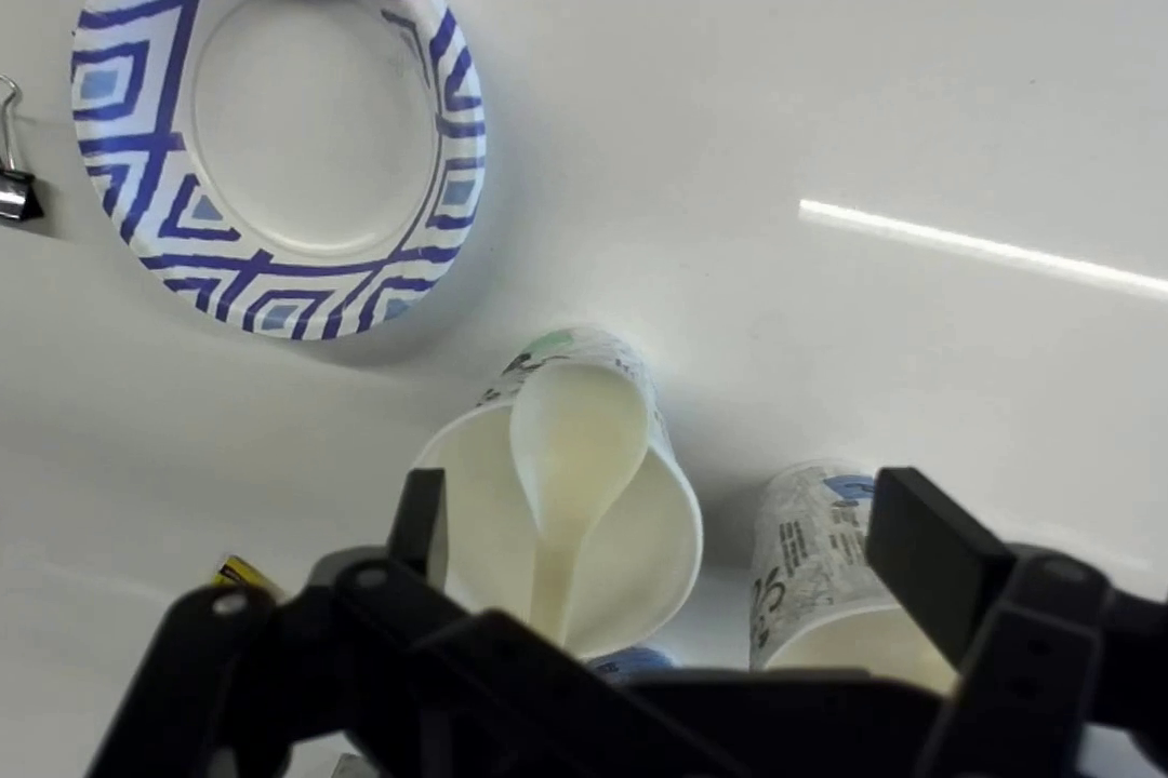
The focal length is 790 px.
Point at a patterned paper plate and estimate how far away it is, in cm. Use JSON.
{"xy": [280, 117], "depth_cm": 30.4}
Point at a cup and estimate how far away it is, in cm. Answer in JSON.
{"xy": [641, 552], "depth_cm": 24.7}
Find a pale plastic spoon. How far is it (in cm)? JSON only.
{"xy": [579, 417], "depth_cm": 20.1}
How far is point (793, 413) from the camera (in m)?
0.322
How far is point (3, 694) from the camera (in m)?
0.463
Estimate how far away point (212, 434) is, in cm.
36.9
